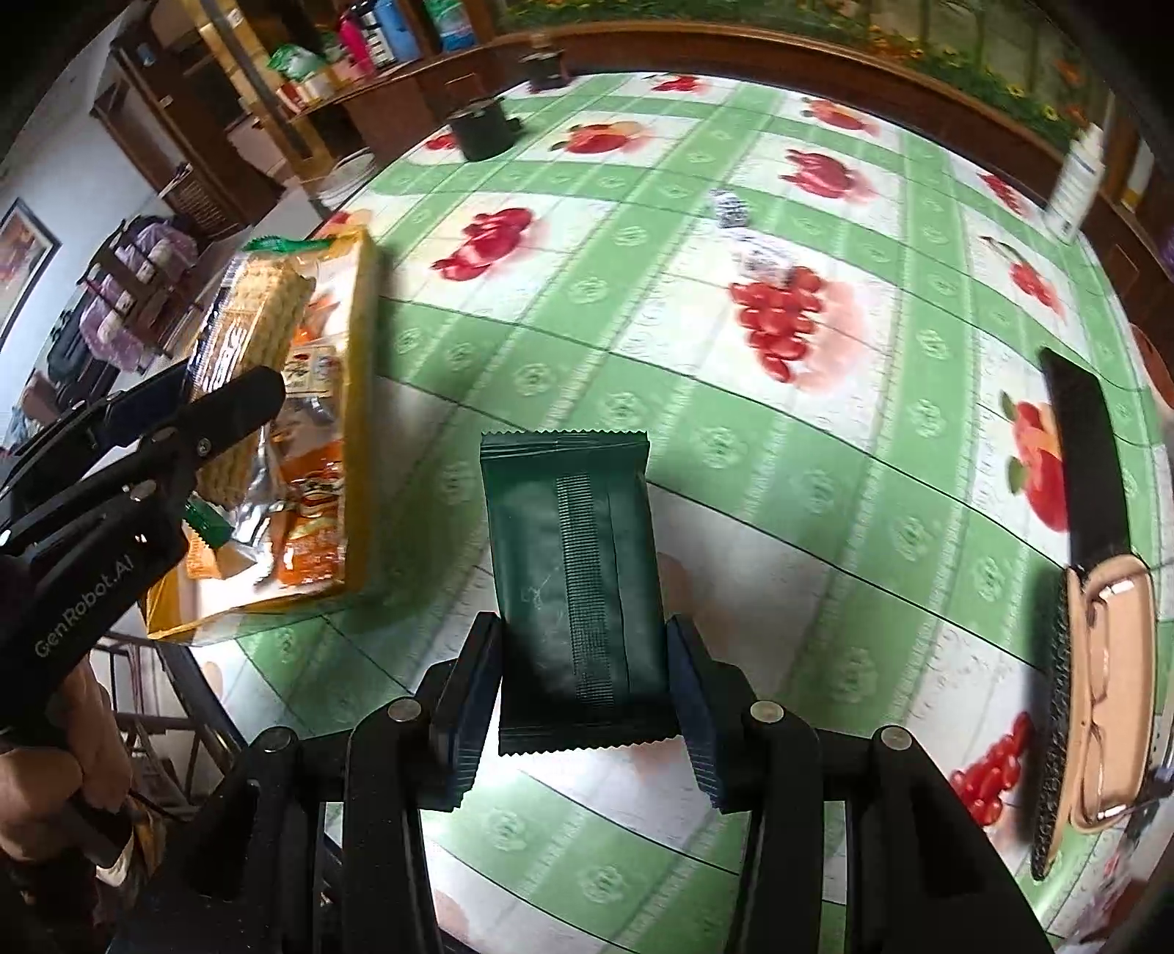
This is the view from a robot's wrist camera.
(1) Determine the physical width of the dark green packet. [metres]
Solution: Approximately 0.045 m.
